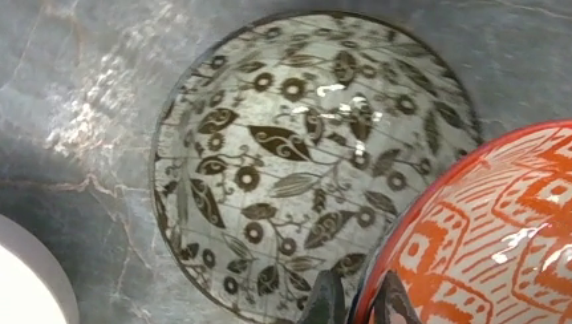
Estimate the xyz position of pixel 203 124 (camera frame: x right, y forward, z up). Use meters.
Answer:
(-0.030, 0.222, 0.014)

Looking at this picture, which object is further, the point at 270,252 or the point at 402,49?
the point at 270,252

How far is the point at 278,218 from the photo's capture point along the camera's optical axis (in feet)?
0.804

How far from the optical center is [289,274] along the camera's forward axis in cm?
23.6

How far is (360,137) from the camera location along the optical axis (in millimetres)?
242

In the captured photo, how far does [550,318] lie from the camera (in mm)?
166

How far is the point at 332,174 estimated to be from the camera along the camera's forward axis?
0.810 ft

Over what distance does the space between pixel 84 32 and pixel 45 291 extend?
10.0 cm

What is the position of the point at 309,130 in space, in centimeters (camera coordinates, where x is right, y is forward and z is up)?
(1.1, 24.3, 1.3)

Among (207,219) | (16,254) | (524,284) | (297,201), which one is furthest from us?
(297,201)

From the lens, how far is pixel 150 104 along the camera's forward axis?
247 millimetres

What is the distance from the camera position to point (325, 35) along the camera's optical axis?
0.214m

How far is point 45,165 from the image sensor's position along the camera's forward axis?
0.249m

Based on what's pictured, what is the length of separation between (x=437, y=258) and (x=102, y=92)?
153 mm

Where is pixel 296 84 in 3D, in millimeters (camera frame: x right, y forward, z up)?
(5, 233, 30)

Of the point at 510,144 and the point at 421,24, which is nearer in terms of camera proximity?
the point at 510,144

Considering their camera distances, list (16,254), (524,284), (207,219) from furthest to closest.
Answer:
1. (207,219)
2. (16,254)
3. (524,284)

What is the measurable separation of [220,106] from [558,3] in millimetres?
155

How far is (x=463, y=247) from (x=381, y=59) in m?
0.088

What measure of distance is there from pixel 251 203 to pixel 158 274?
57 millimetres

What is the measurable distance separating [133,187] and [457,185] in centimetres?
15.4

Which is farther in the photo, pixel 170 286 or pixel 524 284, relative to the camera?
pixel 170 286

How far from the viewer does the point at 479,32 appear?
24.8 centimetres
